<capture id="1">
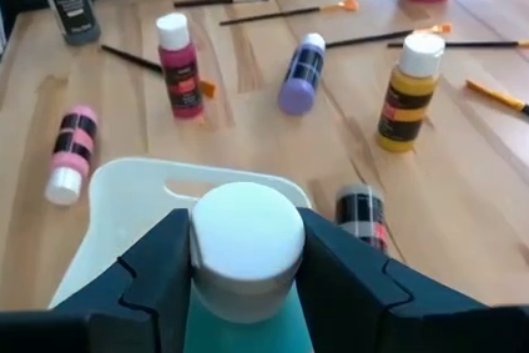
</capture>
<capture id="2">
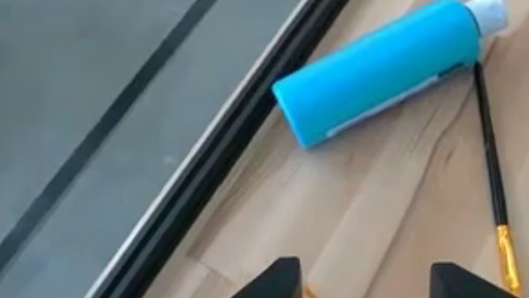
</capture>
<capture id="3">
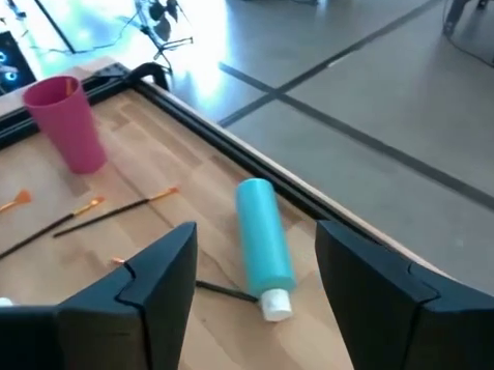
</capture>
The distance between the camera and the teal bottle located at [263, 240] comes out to 35.3 cm.
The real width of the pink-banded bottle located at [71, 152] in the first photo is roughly 3.6 cm.
